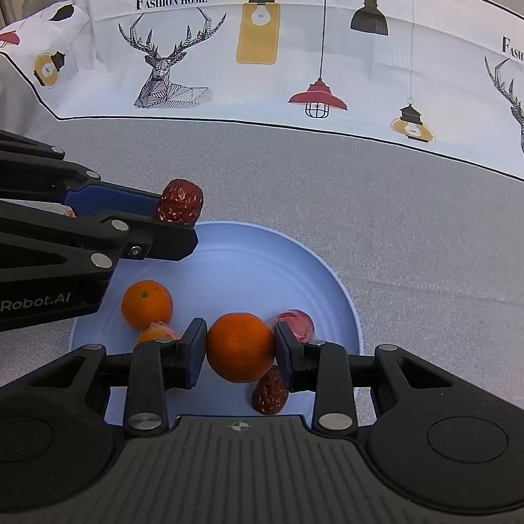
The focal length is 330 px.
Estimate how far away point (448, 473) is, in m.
0.036
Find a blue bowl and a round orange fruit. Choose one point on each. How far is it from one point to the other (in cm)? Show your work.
Blue bowl: at (242, 267), depth ≈ 25.9 cm
Round orange fruit: at (240, 343), depth ≈ 13.3 cm
Offset in the image plane ≈ 2.6 cm
Depth offset = 25.9 - 13.3 = 12.6 cm
Distance = √(offset in the image plane² + depth offset²) = √(2.6² + 12.6²) = 12.9 cm
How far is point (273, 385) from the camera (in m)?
0.183
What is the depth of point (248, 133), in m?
0.384
